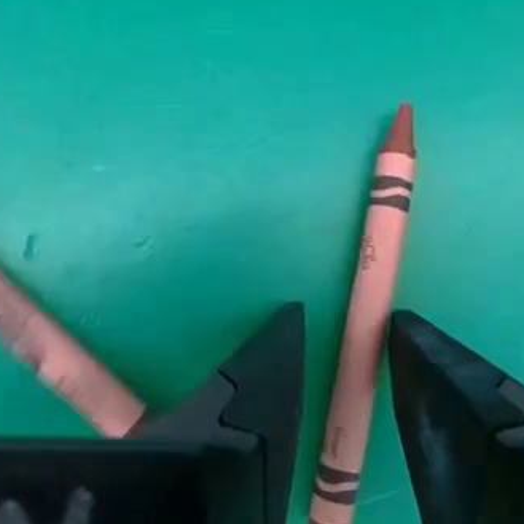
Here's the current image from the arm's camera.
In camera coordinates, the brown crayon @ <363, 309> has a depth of 3.9 inches.
